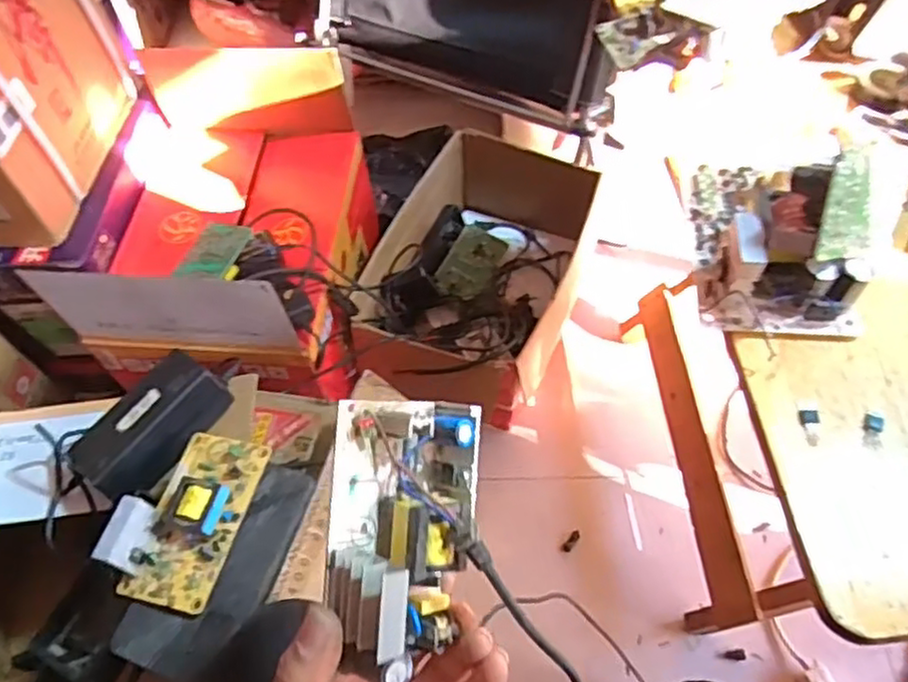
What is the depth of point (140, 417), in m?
0.70
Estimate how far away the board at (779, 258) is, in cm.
48.2
